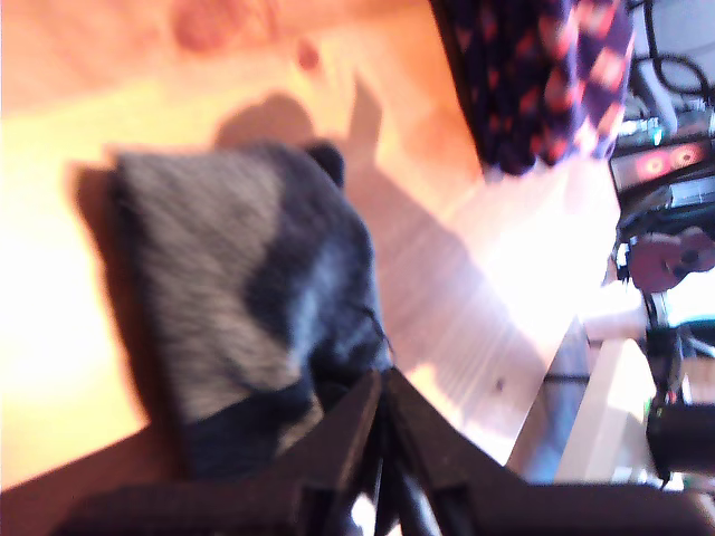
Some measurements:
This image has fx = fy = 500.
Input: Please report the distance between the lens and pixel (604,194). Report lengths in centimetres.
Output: roughly 46.2 centimetres
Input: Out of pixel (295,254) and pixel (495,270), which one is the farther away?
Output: pixel (495,270)
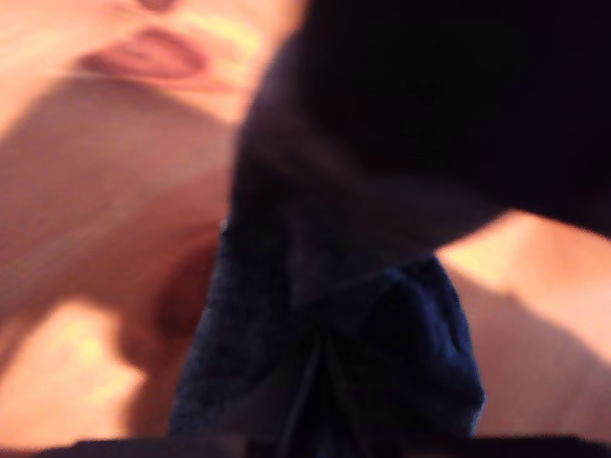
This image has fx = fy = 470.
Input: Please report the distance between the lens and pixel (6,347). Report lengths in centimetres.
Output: roughly 11.6 centimetres
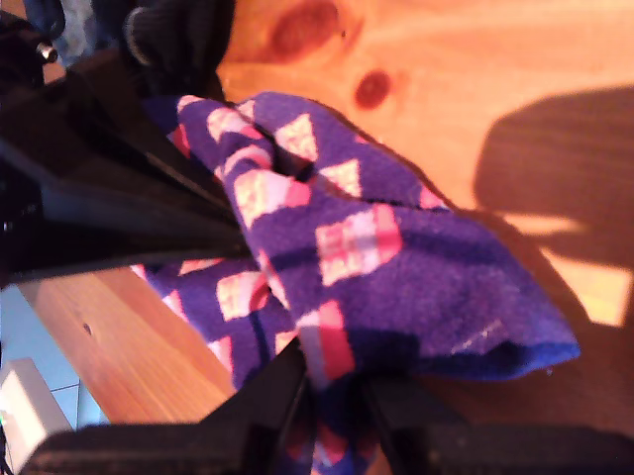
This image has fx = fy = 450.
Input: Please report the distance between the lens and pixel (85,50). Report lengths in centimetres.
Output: roughly 23.3 centimetres
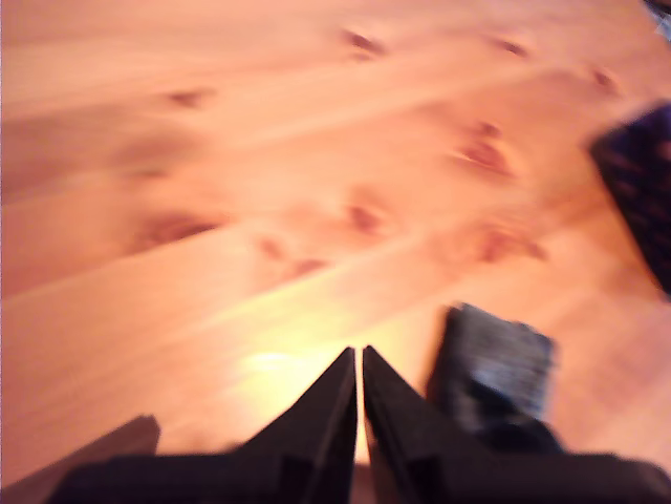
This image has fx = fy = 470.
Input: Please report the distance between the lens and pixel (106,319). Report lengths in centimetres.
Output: roughly 24.4 centimetres
